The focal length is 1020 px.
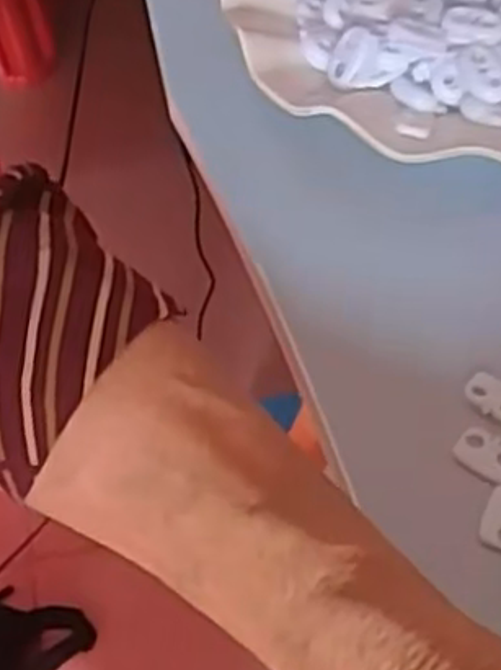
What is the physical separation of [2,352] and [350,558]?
10.5 centimetres

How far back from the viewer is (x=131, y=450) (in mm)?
254

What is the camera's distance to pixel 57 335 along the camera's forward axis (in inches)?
10.70

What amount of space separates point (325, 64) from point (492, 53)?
0.057 metres

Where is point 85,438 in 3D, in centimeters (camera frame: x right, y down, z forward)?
(-4.0, 2.6, 26.0)

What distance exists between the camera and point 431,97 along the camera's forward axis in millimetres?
347

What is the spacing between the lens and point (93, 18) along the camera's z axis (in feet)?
5.825

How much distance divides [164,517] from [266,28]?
0.197 metres

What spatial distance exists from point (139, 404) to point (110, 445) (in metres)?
0.012

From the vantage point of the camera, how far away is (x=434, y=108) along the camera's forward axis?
348 millimetres

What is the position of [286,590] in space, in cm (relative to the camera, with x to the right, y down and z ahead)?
(0.8, 5.7, 23.0)

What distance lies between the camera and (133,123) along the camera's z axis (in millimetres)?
1728

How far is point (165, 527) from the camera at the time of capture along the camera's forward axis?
9.85 inches

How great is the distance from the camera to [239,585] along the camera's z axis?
0.240 m

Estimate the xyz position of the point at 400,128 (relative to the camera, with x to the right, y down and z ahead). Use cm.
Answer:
(5.0, -6.8, 33.5)

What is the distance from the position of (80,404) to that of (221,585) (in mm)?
57

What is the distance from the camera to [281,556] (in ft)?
0.751
